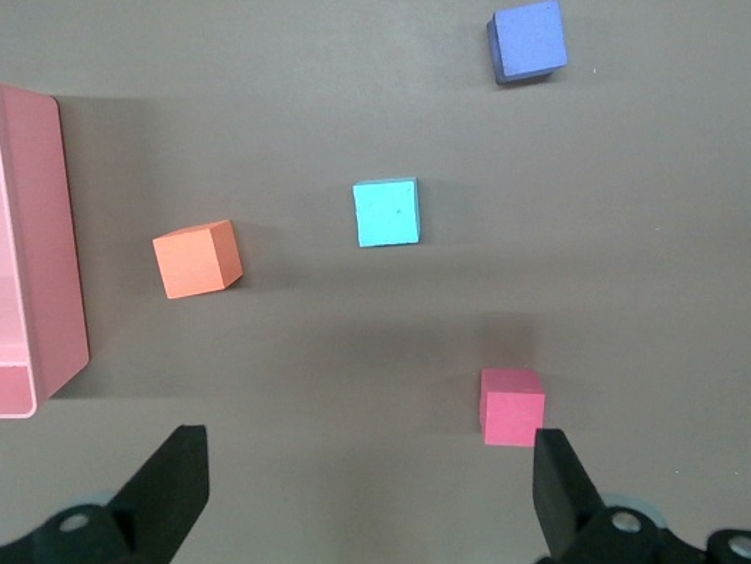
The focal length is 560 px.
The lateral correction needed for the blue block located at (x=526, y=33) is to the right.
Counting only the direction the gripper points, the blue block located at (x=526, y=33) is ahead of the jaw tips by 35.4 centimeters.
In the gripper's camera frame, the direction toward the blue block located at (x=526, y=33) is up.
